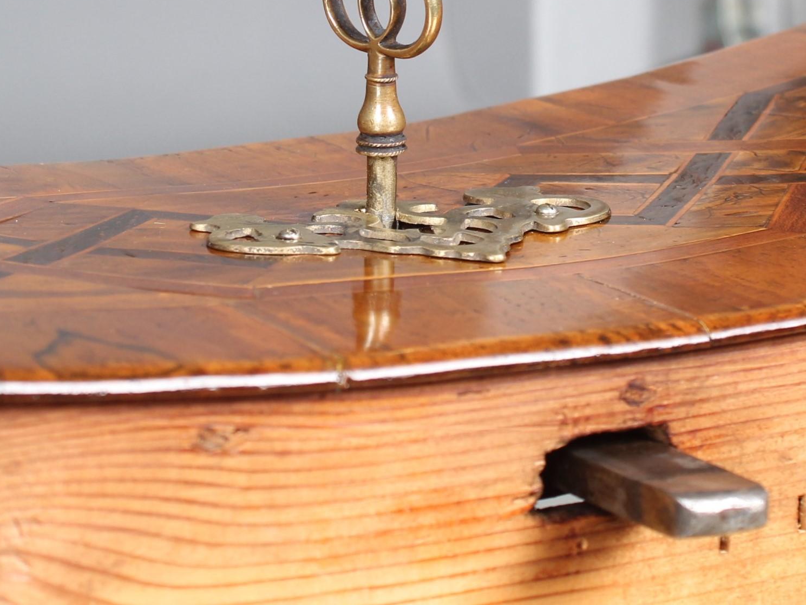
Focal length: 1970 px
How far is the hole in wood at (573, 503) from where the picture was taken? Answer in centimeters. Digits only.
43.6
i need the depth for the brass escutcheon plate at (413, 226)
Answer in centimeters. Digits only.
50.9
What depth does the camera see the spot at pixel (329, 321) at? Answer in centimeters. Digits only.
41.8
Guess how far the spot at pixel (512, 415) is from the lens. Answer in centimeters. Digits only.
41.5
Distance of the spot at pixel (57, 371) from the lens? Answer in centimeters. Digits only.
38.9
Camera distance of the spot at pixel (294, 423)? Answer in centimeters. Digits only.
40.3
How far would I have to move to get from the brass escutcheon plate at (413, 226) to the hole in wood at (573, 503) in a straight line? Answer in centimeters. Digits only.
10.2
